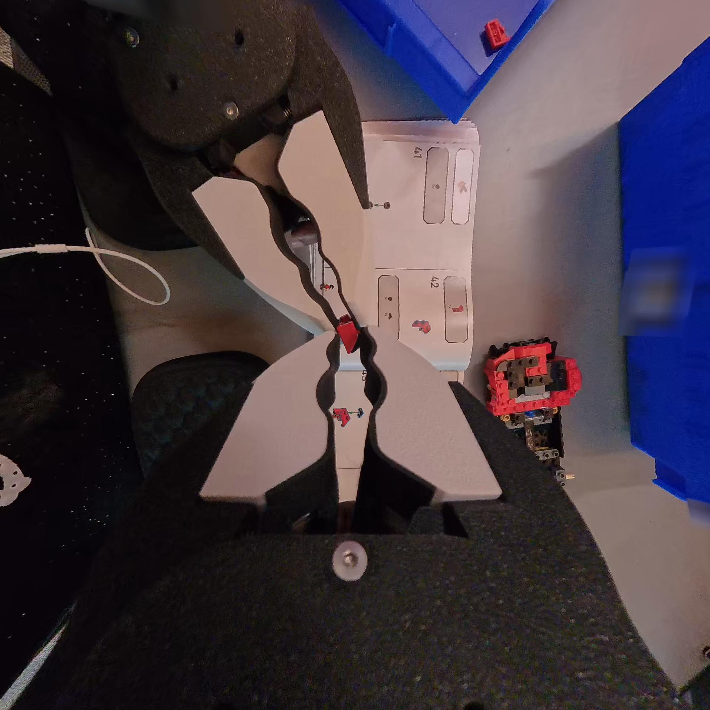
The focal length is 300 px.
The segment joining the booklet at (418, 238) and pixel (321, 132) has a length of 13.3 cm.
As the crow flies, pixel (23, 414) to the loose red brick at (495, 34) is 39.5 cm.
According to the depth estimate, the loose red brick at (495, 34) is 21.1 cm from the camera.
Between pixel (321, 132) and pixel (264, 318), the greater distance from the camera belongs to pixel (264, 318).
